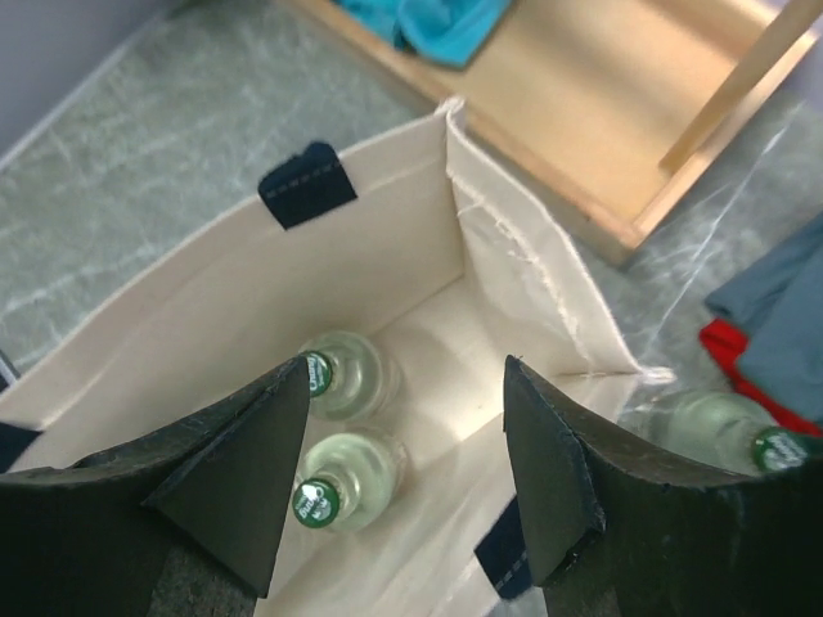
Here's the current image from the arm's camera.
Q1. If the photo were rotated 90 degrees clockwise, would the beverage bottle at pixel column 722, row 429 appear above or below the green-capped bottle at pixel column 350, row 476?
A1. below

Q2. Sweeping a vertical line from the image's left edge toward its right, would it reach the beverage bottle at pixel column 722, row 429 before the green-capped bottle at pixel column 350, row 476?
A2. no

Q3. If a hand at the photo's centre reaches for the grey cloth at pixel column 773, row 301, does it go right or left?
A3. right

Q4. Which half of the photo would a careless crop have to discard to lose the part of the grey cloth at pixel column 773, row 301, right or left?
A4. right

